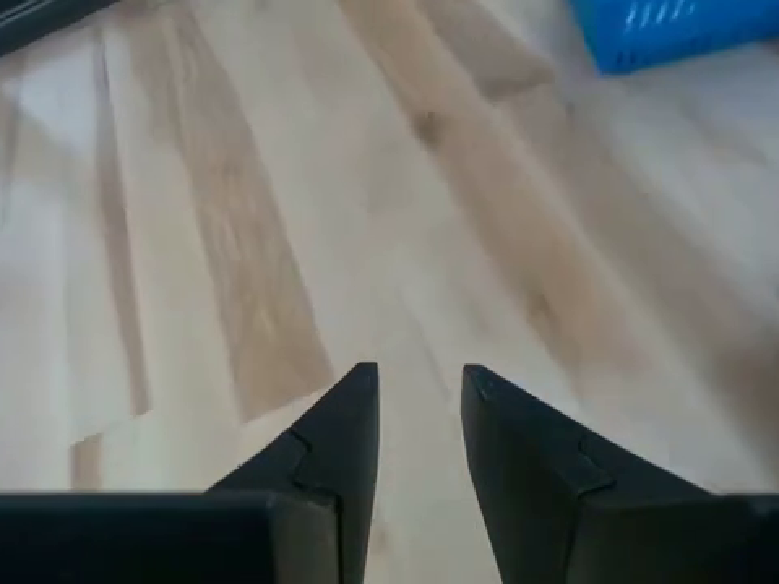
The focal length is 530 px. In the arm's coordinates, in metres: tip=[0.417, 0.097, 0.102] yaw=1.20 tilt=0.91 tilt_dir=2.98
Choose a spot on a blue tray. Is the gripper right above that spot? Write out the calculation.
Blue tray: at (641, 33)
Spot straight below the gripper: (475, 482)
Gap right in the picture ≈ 0.101 m
Gap up in the picture ≈ 0.200 m
Picture right, in the arm's axes = (cos(yaw), sin(yaw)) = (cos(1.20), sin(1.20)) = (0.362, 0.932)
Picture up, in the arm's axes = (-sin(yaw), cos(yaw)) = (-0.932, 0.362)
Move = gap right · picture right + gap up · picture up = 0.101 · (0.362, 0.932) + 0.200 · (-0.932, 0.362) = (-0.150, 0.167) m
Goal = tip + move = (0.417, 0.097) + (-0.150, 0.167) = (0.267, 0.264) m
Length of the move = √((-0.150)² + 0.167²) = 0.224 m
Lined up (within 0.02 m)? 0.224 ≥ 0.02, so no
